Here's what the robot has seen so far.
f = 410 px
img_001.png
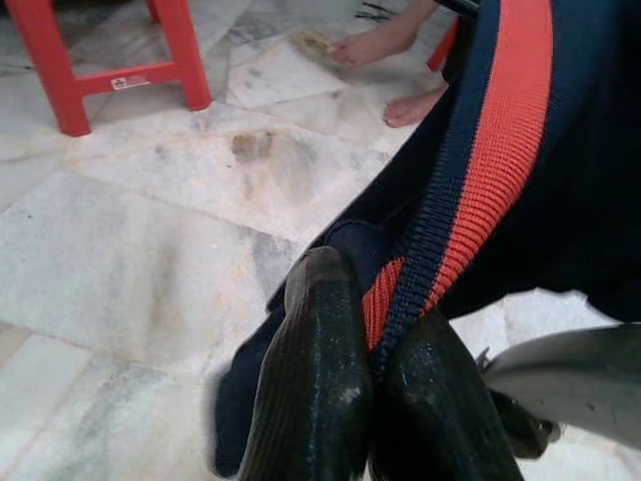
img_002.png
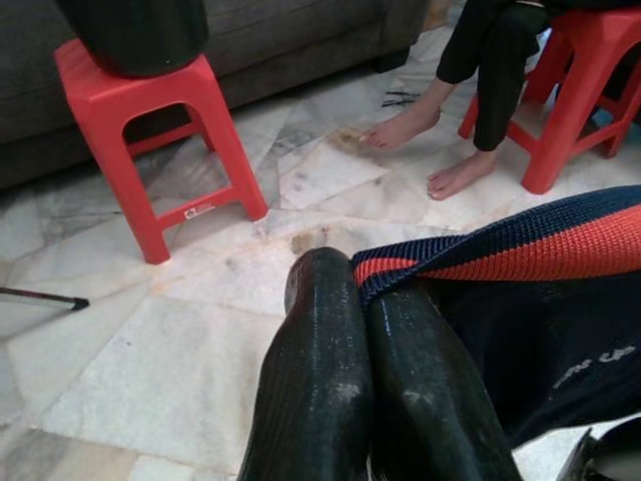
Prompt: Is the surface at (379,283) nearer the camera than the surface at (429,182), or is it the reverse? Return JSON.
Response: {"result": "surface at (379,283)"}

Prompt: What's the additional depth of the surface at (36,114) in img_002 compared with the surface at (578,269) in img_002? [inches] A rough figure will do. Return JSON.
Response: {"result_in": 34}

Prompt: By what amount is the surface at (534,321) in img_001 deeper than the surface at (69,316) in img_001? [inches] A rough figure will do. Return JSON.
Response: {"result_in": 6}

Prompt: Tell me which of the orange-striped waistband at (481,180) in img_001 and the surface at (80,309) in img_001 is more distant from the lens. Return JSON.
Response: {"result": "surface at (80,309) in img_001"}

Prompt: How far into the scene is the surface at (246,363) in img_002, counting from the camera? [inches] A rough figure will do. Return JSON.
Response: {"result_in": 33}

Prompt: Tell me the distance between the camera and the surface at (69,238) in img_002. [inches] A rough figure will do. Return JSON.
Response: {"result_in": 41}

